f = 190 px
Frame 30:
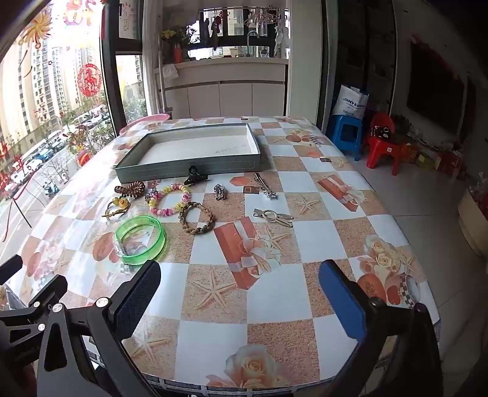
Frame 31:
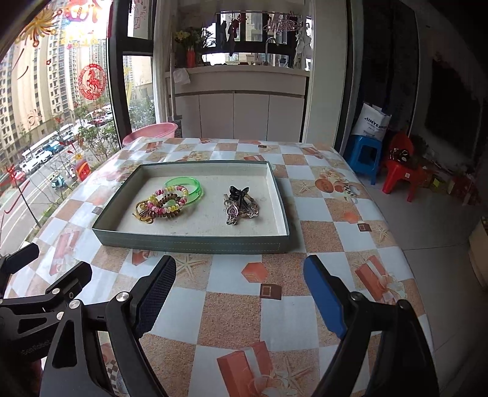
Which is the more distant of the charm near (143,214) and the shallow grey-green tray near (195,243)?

The charm is farther.

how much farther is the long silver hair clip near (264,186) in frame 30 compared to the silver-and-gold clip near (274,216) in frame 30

About 4.6 centimetres.

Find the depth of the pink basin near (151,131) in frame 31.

It's 120.6 centimetres away.

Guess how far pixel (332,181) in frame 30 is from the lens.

That's 31.9 centimetres.

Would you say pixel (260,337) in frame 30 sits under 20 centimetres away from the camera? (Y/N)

Y

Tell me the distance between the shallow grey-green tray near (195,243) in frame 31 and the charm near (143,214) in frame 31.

12.7 centimetres

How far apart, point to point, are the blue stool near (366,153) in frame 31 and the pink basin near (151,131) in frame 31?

I'd say 183.8 centimetres.

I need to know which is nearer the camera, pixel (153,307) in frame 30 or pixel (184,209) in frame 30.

pixel (153,307) in frame 30

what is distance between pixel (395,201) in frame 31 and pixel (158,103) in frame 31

The distance is about 230.8 centimetres.

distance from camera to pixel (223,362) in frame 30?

I'd estimate 12.2 centimetres.

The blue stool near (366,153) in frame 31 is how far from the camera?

Around 138.6 centimetres.

